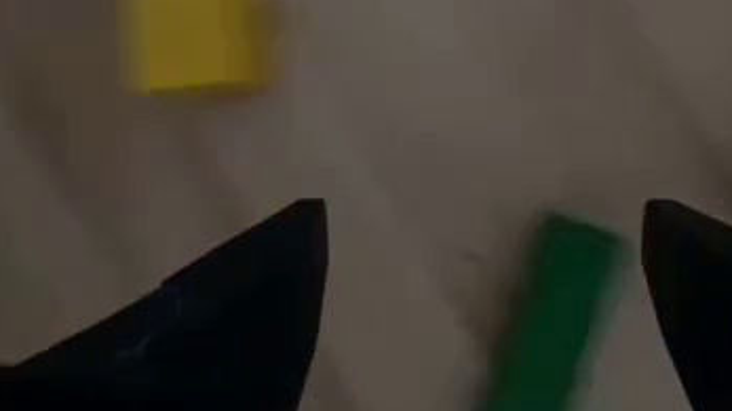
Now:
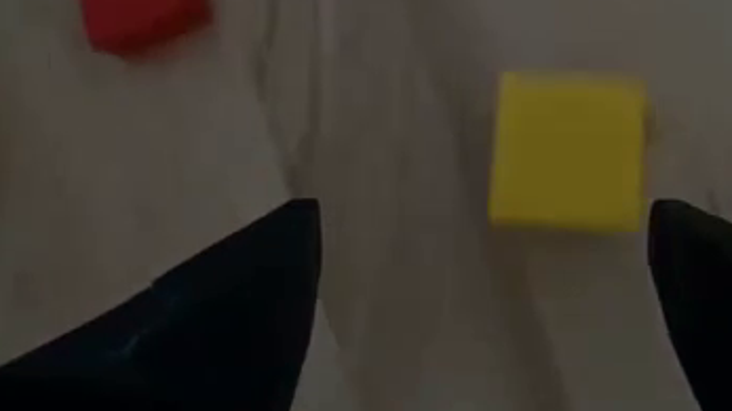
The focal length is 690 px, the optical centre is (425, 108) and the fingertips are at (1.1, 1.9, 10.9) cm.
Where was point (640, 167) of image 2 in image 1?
[242, 36]
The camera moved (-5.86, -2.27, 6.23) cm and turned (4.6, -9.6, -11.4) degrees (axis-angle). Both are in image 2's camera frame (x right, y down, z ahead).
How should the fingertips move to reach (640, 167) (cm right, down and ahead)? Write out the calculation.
In image 1: (242, 36)
Lens distortion: small
With the camera's turn undone = (242, 36) rotated by (-4.6, 9.6, 11.4) degrees = (373, 70)
Parallax in x = 373 - 640 = -267 px
Pixels from centre = 373 - 425 = -52 px
Depth = (focal length * move right - pixels from centre * move ahead) / parallax = (690 * (-5.86) - (-52) * 6.23) / (-267) = (-4043.4 - (-323.96)) / (-267) = -3719.44 / (-267) = 13.9 cm
Right of the camera = (x - centre x) * depth / focal length = (640 - 425) * 13.9 / 690 = 4.3 cm
Down from the camera = (y - centre y) * depth / focal length = (167 - 108) * 13.9 / 690 = 1.2 cm
Offset = (right, down, depth) - fingertips = (4.3, 1.2, 13.9) - (1.1, 1.9, 10.9) = (3.2, -0.7, 3.0) cm
Would the fingertips close on that exact spot? no
